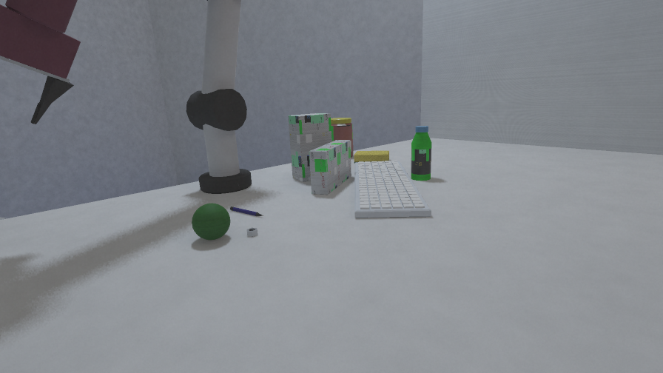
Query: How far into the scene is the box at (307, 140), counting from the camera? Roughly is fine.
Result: about 34 in
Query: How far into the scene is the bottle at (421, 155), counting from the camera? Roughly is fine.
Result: about 32 in
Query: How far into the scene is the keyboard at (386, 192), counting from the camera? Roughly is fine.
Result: about 28 in
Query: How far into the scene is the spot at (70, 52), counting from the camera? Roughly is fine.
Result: about 21 in
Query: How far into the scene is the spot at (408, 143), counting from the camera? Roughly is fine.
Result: about 56 in
